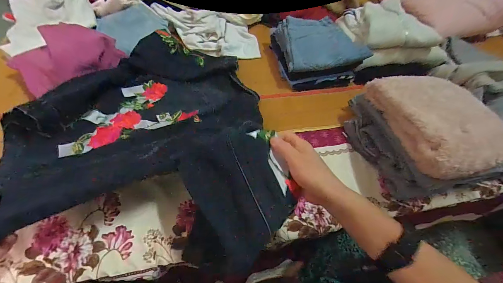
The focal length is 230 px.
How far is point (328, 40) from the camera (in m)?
0.720
